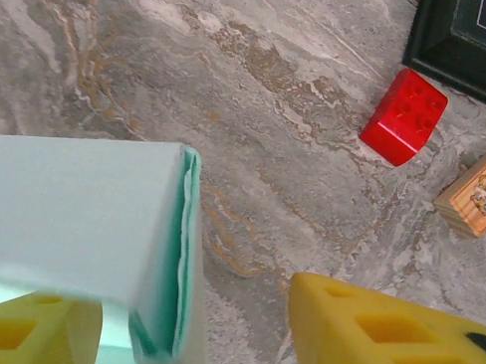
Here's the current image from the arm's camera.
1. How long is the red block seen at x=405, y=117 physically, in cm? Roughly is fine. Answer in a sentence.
The maximum extent of the red block seen at x=405, y=117 is roughly 6 cm.
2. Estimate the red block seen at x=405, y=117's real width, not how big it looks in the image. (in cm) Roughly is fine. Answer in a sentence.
A gripper closing on the red block seen at x=405, y=117 needs an opening of about 3 cm.
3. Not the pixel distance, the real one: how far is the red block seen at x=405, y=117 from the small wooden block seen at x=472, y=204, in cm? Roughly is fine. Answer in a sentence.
The distance of the red block seen at x=405, y=117 from the small wooden block seen at x=472, y=204 is about 7 cm.
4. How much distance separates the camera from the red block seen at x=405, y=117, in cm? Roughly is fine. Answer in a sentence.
The red block seen at x=405, y=117 appears at a camera distance of 24 cm.
